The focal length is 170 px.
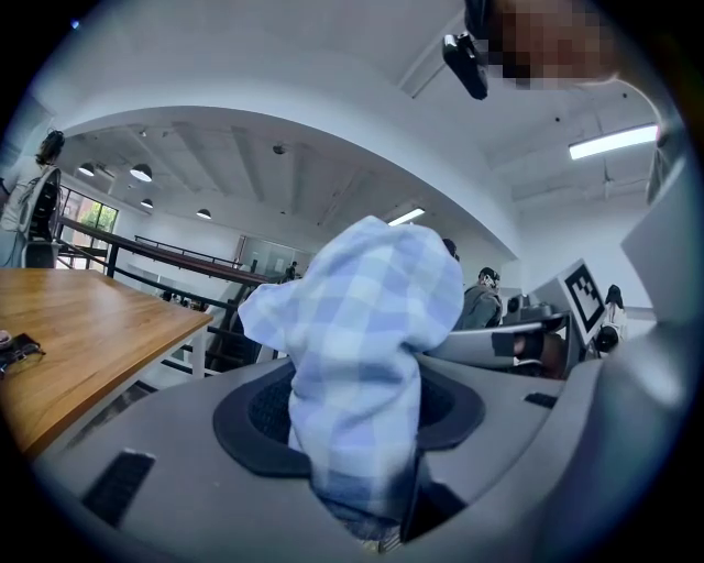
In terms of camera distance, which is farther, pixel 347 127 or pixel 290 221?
pixel 290 221

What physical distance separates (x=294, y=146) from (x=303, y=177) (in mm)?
1772

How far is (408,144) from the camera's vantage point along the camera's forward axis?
1.25 metres

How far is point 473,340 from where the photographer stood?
118mm

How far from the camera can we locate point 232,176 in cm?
388.7

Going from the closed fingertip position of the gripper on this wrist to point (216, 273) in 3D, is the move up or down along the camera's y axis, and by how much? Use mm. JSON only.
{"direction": "up", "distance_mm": 83}

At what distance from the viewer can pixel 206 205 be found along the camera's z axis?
4712 mm

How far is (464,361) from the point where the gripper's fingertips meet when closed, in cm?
9.2

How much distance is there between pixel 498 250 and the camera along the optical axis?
6.825ft

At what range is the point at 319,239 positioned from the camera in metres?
6.65

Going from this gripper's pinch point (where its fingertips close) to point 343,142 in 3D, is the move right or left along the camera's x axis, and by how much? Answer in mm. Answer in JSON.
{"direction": "left", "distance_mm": 59}

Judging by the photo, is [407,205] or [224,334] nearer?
[224,334]

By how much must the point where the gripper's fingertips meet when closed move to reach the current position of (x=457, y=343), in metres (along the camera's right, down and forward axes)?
(0.085, 0.004, 0.015)

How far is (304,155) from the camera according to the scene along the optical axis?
9.766ft

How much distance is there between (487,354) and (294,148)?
3.15 metres

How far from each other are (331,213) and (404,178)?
13.779 ft

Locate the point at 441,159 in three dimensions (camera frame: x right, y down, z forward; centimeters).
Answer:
(96.5, -125.5, 140.8)

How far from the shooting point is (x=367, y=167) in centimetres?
130.3

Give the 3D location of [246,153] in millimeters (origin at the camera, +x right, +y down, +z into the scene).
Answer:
(-2499, -3023, 3056)

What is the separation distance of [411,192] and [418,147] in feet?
1.50

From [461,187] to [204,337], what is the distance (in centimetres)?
251.0

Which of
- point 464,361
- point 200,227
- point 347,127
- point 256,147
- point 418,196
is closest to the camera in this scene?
point 464,361

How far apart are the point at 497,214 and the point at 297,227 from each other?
622.4 cm

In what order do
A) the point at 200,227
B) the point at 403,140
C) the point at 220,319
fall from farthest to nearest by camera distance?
the point at 200,227, the point at 220,319, the point at 403,140

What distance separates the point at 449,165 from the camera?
145.0cm

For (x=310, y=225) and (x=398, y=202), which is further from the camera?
(x=310, y=225)

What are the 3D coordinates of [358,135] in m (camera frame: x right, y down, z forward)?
(0.060, -1.131, 1.076)
